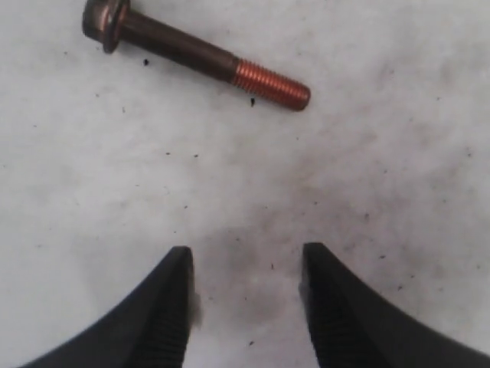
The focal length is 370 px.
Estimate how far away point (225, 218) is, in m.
0.15
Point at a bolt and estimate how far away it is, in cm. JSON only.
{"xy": [111, 21], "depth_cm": 10.7}
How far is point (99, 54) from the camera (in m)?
0.13
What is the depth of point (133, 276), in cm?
16.1
